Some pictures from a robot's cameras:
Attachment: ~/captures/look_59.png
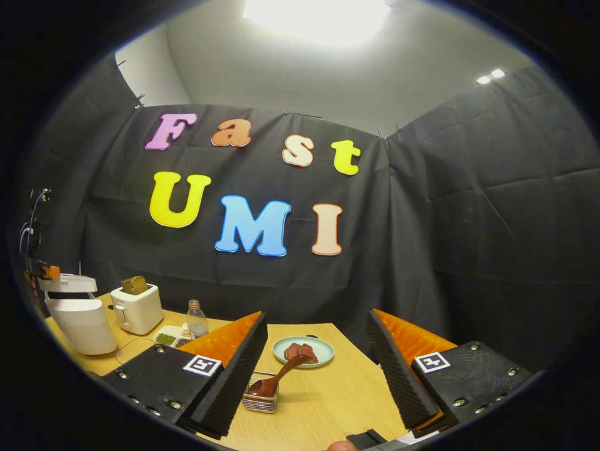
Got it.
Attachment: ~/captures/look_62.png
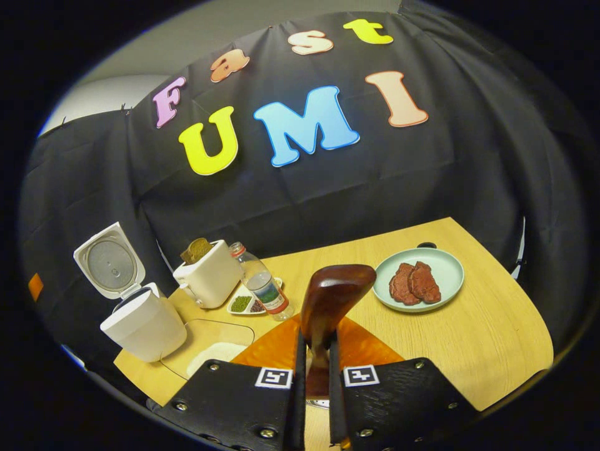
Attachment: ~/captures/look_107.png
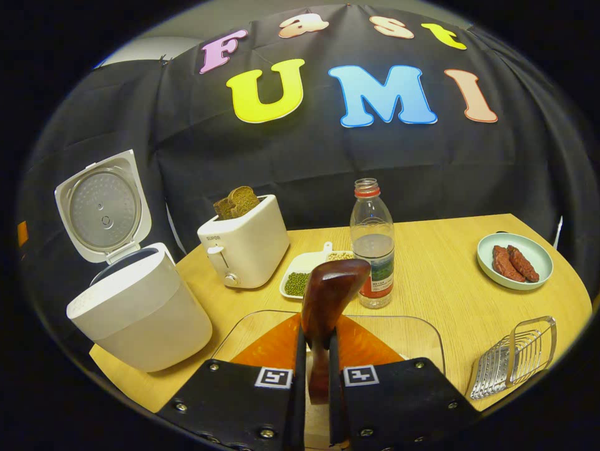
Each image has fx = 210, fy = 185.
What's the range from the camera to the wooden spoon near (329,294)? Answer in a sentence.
The depth of the wooden spoon near (329,294) is 8.8 cm.

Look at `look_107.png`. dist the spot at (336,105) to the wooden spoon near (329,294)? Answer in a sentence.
The 3D distance between the spot at (336,105) and the wooden spoon near (329,294) comes to 74.0 cm.

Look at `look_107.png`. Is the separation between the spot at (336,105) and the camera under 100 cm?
yes

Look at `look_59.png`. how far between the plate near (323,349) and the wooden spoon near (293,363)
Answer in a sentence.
From the plate near (323,349) to the wooden spoon near (293,363) it is 32.9 cm.

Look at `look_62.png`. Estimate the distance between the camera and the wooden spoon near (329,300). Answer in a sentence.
From the lens, the wooden spoon near (329,300) is about 8.7 cm away.

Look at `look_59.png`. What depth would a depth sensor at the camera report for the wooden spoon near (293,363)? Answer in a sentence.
The estimated depth of the wooden spoon near (293,363) from the camera is 28.0 cm.

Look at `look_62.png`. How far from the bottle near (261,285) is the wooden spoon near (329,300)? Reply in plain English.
Straight-line distance, the wooden spoon near (329,300) to the bottle near (261,285): 32.9 cm.

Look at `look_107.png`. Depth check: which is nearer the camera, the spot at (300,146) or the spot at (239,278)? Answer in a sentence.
For the spot at (300,146) versus the spot at (239,278), closer to the camera is the spot at (239,278).

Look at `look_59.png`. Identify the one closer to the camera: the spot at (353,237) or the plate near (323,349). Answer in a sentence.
Weighing the spot at (353,237) against the plate near (323,349) for camera distance, the nearer is the plate near (323,349).

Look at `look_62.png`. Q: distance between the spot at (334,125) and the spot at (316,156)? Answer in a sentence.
The distance separating the spot at (334,125) and the spot at (316,156) is roughly 15.9 cm.

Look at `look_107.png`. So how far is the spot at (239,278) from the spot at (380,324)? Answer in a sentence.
The spot at (239,278) and the spot at (380,324) are 29.2 cm apart.

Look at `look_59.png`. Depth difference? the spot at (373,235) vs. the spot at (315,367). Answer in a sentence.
Taking the spot at (315,367) as the reference, the spot at (373,235) is farther away by 61.5 cm.

